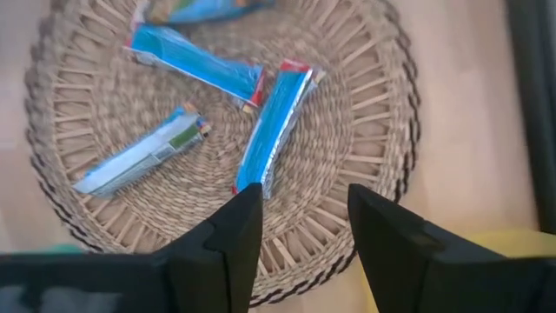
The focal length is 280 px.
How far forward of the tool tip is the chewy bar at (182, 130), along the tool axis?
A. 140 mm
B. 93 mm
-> A.
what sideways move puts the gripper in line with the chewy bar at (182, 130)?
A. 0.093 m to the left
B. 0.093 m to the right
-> A.
